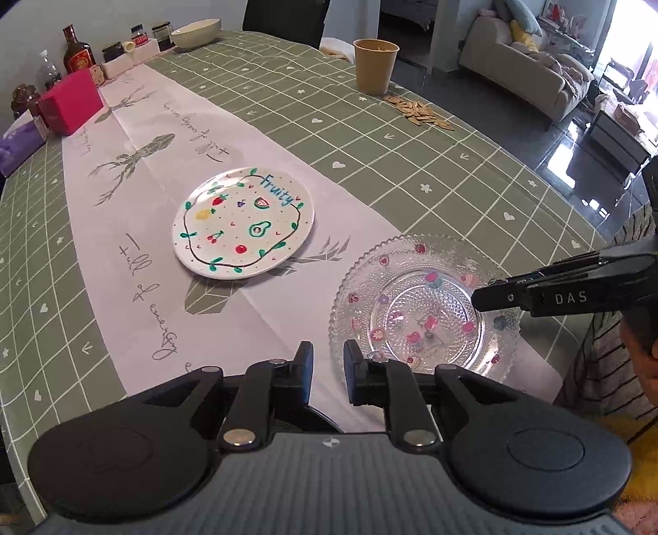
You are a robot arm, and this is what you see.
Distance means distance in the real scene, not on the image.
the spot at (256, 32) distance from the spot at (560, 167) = 79 inches
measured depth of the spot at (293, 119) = 16 inches
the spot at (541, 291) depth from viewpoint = 6 inches
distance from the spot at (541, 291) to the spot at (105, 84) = 41 inches
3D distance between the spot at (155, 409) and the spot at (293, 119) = 17 inches
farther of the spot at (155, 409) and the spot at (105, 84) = the spot at (105, 84)
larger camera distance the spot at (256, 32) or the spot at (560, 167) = the spot at (560, 167)
